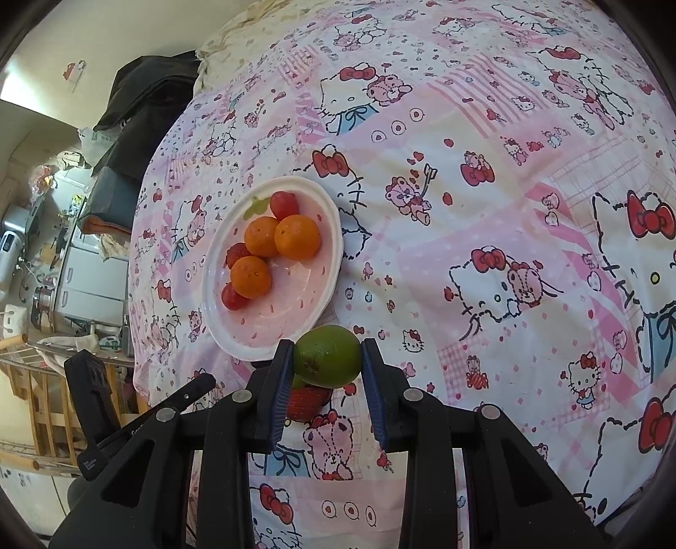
Operator: Is it point (x=118, y=263) or the pink plate at (x=334, y=237) that's closer to the camera? Format: JSON
Robot: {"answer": "pink plate at (x=334, y=237)"}
Operator: In the actual world, the patterned bedspread at (x=486, y=190) is how far from the strawberry at (x=306, y=399)? I need it in inches. Round it. Format: JSON
Robot: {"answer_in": 8}
Operator: Taking depth into account, what's the distance between the pink plate at (x=334, y=237) and point (x=118, y=263)? I need it in inches. Round it. Format: JSON
Robot: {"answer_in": 113}
Operator: I need to know: is the patterned bedspread at (x=486, y=190) nearer the camera than point (x=339, y=170) is? Format: JSON
Robot: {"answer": true}
Operator: Work out which of the strawberry at (x=306, y=399) and point (x=344, y=337) is closer to the camera. Format: JSON
Robot: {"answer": "point (x=344, y=337)"}
